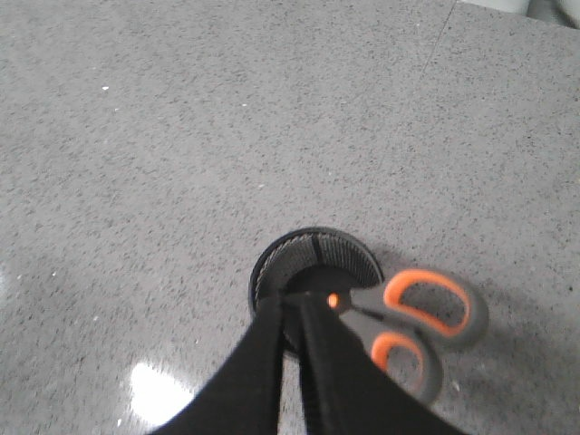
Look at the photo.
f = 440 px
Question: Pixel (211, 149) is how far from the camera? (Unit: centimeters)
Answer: about 45 cm

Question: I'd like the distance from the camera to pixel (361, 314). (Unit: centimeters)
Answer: about 27 cm

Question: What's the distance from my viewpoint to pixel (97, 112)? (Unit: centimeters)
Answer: about 49 cm

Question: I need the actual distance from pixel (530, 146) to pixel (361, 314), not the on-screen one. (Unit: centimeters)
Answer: about 25 cm

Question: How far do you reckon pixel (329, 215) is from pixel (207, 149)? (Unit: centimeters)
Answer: about 14 cm

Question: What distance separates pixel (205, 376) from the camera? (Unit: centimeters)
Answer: about 37 cm

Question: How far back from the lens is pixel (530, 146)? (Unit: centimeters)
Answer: about 41 cm

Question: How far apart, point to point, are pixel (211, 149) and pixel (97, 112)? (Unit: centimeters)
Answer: about 14 cm

